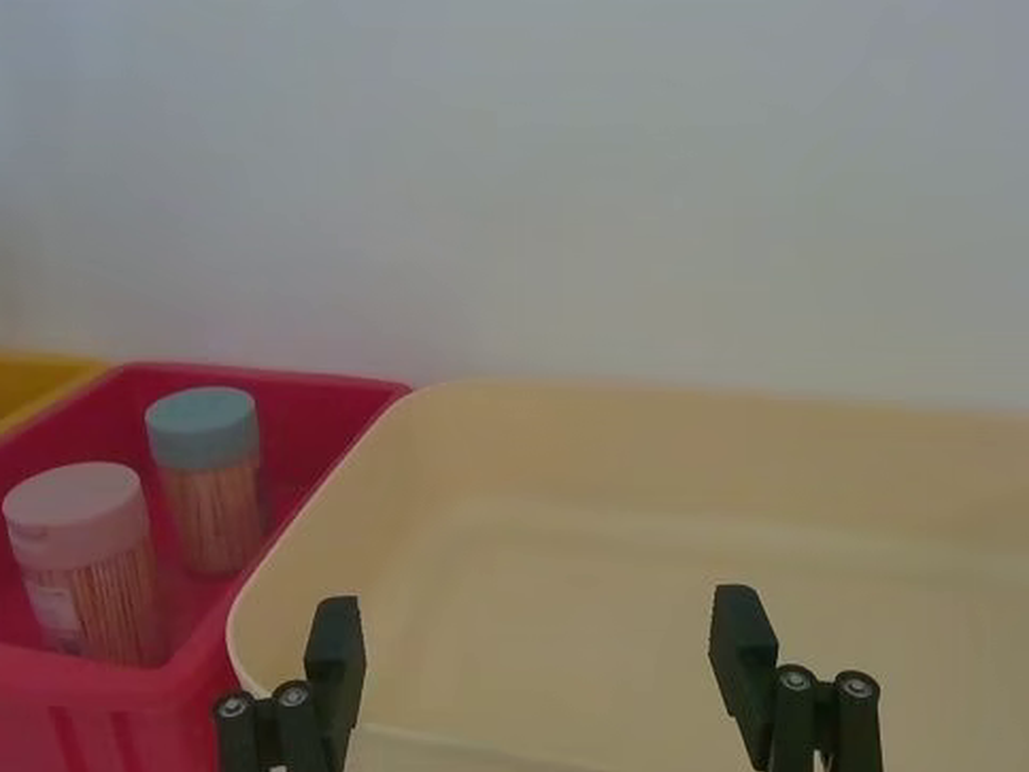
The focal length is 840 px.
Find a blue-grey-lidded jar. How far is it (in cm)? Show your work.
Location: (203, 428)
Opposite edges: (196, 388), (226, 572)
Size in pixels = √((226 − 196)² + (572 − 388)²) = 186 px
Actual size ≈ 8.8 cm
Depth = focal length × actual size / size in pixels = 840 × 8.8 / 186 = 39.7 cm
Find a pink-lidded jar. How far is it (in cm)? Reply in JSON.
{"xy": [75, 517], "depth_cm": 30.4}
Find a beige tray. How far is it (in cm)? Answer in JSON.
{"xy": [532, 539], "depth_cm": 39.7}
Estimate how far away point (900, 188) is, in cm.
32.2
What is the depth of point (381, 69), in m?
0.36
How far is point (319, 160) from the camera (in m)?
0.39
